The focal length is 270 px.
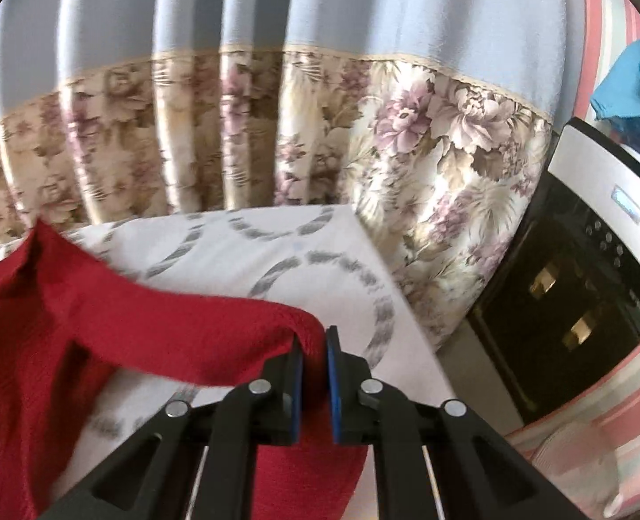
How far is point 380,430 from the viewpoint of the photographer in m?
0.06

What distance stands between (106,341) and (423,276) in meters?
0.54

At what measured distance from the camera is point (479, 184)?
0.39 metres

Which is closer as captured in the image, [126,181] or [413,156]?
[413,156]

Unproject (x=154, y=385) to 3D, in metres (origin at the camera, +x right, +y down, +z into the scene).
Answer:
(-0.147, 0.111, 0.190)

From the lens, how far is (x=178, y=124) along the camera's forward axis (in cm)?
36.1

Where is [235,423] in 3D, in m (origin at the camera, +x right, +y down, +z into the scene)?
(-0.022, 0.044, 0.061)

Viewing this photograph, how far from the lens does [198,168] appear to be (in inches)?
17.67

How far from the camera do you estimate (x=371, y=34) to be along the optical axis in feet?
1.14

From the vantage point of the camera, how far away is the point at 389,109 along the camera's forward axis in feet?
1.17

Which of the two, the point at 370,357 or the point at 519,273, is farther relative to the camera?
the point at 519,273

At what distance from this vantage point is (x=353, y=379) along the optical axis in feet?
0.28

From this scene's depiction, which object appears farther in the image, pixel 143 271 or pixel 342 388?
pixel 143 271

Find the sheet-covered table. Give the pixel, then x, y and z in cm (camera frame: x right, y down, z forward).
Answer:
(277,246), at (-5.3, -1.8, 34.0)

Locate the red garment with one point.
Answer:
[144,326]

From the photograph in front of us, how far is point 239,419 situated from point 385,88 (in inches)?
17.91

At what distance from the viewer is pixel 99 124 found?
0.31 m

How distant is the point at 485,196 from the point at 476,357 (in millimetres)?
425

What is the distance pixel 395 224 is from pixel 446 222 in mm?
95
